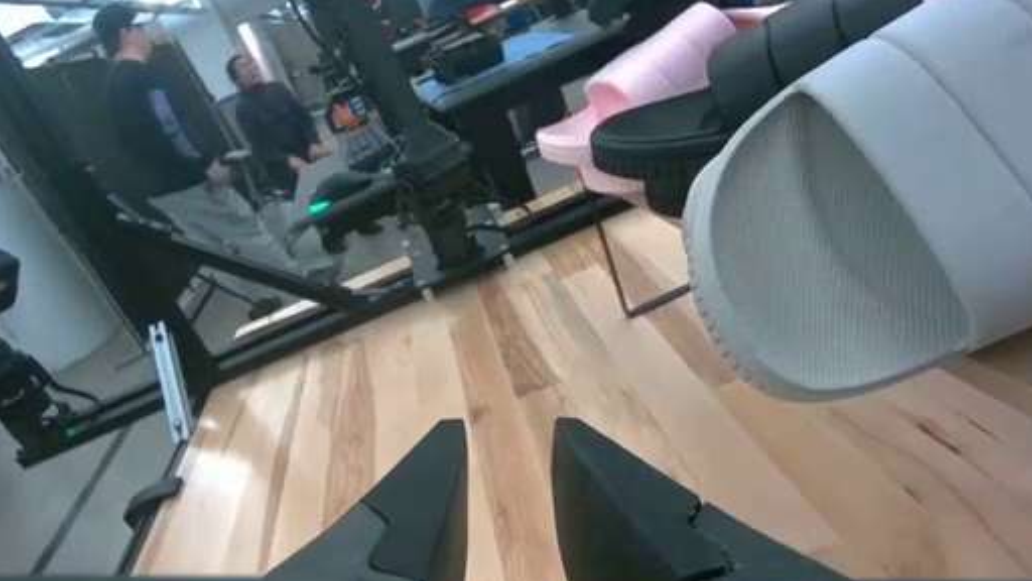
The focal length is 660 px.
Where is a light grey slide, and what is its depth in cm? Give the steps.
Location: (885, 228)
Edge pixels: (858, 45), (979, 346)
Span in pixels = √((979 - 858)² + (346 - 45)²) = 324 px
Actual span ≈ 9.2 cm
Depth = focal length · actual span / span in pixels = 660 · 9.2 / 324 = 18.7 cm
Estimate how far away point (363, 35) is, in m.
0.685
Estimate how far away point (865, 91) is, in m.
0.182
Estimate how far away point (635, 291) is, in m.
0.620
